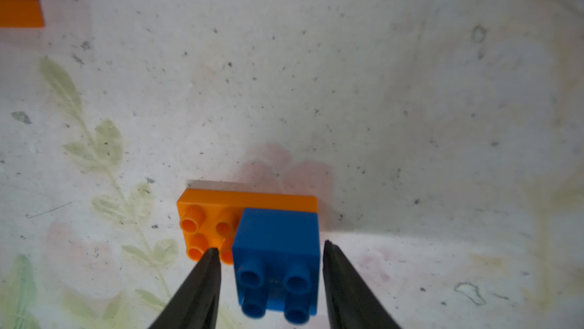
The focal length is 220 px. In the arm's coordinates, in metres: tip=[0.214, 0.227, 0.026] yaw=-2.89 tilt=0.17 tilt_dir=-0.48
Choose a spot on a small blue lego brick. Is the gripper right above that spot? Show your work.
Small blue lego brick: at (276, 243)
Where the gripper would land: (271, 259)
Error right in the image ≈ 0.003 m
Error up in the image ≈ 0.015 m
Image right, in the arm's axes = (cos(yaw), sin(yaw)) = (cos(-2.89), sin(-2.89)) = (-0.969, -0.249)
Image up, in the arm's axes = (-sin(yaw), cos(yaw)) = (0.249, -0.969)
Move = error right · image right + error up · image up = 0.003 · (-0.969, -0.249) + 0.015 · (0.249, -0.969) = (0.001, -0.015) m
New position = tip + move = (0.214, 0.227) + (0.001, -0.015) = (0.215, 0.212) m
Distance to move = √(0.001² + (-0.015)²) = 0.015 m
Lined up (within 0.02 m)? 0.015 < 0.02, so yes
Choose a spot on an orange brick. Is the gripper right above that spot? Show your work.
Orange brick: at (209, 210)
Where the gripper would land: (271, 259)
Error right in the image ≈ -0.029 m
Error up in the image ≈ 0.014 m
Image right, in the arm's axes = (cos(yaw), sin(yaw)) = (cos(-2.89), sin(-2.89)) = (-0.969, -0.249)
Image up, in the arm's axes = (-sin(yaw), cos(yaw)) = (0.249, -0.969)
Move = error right · image right + error up · image up = -0.029 · (-0.969, -0.249) + 0.014 · (0.249, -0.969) = (0.032, -0.006) m
New position = tip + move = (0.214, 0.227) + (0.032, -0.006) = (0.246, 0.221) m
Distance to move = √(0.032² + (-0.006)²) = 0.033 m
Lined up (within 0.02 m)? 0.033 ≥ 0.02, so no
